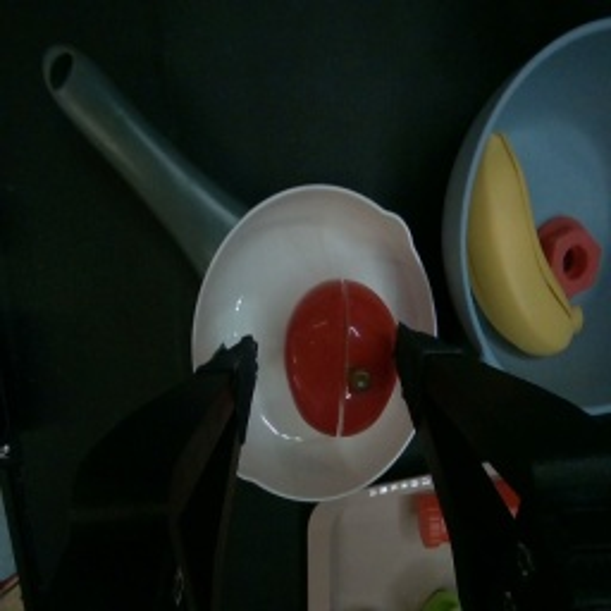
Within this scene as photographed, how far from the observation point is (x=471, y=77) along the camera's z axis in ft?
0.67

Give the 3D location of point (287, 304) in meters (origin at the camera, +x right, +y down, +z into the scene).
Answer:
(-0.009, -0.001, 0.205)

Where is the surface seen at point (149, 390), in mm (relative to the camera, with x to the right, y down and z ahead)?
(-89, 36, 213)

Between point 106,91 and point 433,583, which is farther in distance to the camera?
point 433,583

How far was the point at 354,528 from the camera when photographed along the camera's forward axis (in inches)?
8.86

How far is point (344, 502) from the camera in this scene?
21.7 centimetres

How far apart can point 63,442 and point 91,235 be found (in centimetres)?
9.1

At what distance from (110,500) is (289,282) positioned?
14.0cm

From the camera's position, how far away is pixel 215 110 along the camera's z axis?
20.2 cm

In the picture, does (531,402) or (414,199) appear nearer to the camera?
(531,402)

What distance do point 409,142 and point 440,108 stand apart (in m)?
0.02

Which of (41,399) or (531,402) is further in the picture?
(41,399)

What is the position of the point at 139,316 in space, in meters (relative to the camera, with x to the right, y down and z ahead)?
(-0.093, 0.004, 0.209)

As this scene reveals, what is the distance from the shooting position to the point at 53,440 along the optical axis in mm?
214

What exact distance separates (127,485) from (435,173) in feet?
0.63

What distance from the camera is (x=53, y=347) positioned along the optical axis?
0.687ft

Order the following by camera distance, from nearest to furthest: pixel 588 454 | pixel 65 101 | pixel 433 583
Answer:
pixel 588 454, pixel 65 101, pixel 433 583

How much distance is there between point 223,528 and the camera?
10.6 cm

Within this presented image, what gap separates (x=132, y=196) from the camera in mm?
204

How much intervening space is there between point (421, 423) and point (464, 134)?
139 millimetres

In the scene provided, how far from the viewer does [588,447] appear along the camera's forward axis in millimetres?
72

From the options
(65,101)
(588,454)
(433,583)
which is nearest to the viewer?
(588,454)
